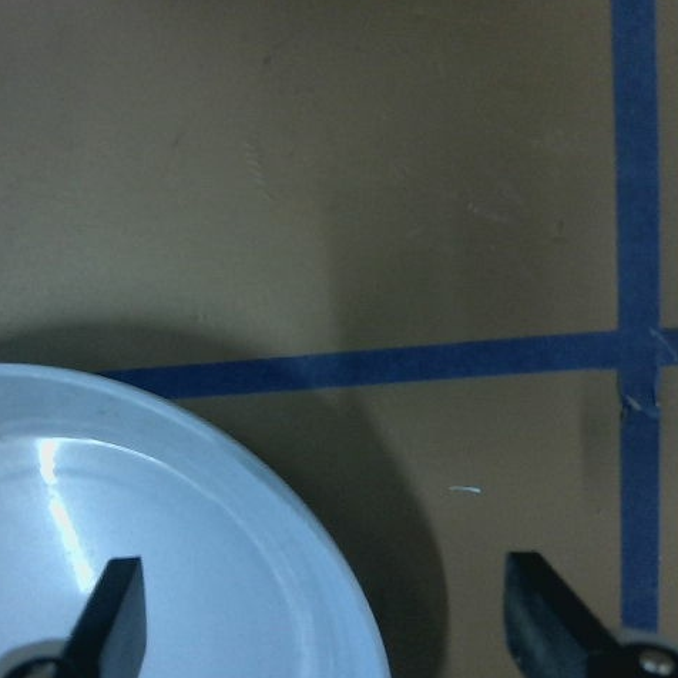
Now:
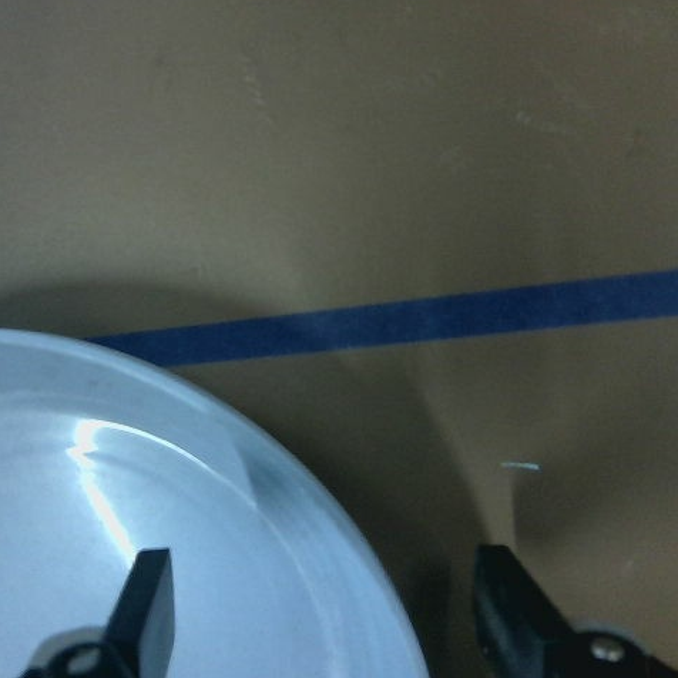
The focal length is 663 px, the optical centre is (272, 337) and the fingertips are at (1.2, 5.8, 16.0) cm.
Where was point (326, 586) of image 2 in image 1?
[300, 593]
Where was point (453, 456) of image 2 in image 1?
[410, 480]
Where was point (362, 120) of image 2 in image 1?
[344, 201]
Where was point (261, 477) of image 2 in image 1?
[247, 496]
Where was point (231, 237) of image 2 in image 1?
[230, 291]
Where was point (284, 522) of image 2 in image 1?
[265, 535]
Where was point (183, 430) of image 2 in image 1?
[179, 455]
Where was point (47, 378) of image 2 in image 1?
[59, 407]
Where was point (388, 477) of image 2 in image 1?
[355, 497]
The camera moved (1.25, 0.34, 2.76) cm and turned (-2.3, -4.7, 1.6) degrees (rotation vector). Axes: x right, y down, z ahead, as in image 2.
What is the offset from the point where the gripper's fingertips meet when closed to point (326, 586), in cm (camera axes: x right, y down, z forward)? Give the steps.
Match in image 1: (300, 593)
Lens distortion: small
Corrected for the turn = (300, 593) rotated by (2.3, 4.7, -1.6) degrees = (361, 563)
Parallax in x = 361 - 326 = 35 px
Pixels from centre = 361 - 272 = 89 px
Depth = (focal length * move right - pixels from centre * move ahead) / parallax = (663 * 1.25 - 89 * 2.76) / 35 = (828.75 - 245.64) / 35 = 583.11 / 35 = 16.7 cm
Right of the camera = (x - centre x) * depth / focal length = (326 - 272) * 16.7 / 663 = 1.4 cm
Down from the camera = (y - centre y) * depth / focal length = (586 - 337) * 16.7 / 663 = 6.3 cm
Offset = (right, down, depth) - fingertips = (1.4, 6.3, 16.7) - (1.2, 5.8, 16.0) = (0.2, 0.5, 0.7) cm
If I closed now, would that point be between the fingertips? maybe
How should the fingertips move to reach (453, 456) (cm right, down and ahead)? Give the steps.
Match in image 1: (410, 480)
Lens distortion: small
Corrected for the turn = (410, 480) rotated by (2.3, 4.7, -1.6) degrees = (470, 450)
Parallax in x = 470 - 453 = 17 px
Pixels from centre = 470 - 272 = 198 px
Depth = (focal length * move right - pixels from centre * move ahead) / parallax = (663 * 1.25 - 198 * 2.76) / 17 = (828.75 - 546.48) / 17 = 282.27 / 17 = 16.6 cm
Right of the camera = (x - centre x) * depth / focal length = (453 - 272) * 16.6 / 663 = 4.5 cm
Down from the camera = (y - centre y) * depth / focal length = (456 - 337) * 16.6 / 663 = 3.0 cm
Offset = (right, down, depth) - fingertips = (4.5, 3.0, 16.6) - (1.2, 5.8, 16.0) = (3.3, -2.8, 0.6) cm
If I closed now, would that point be between the fingertips? no
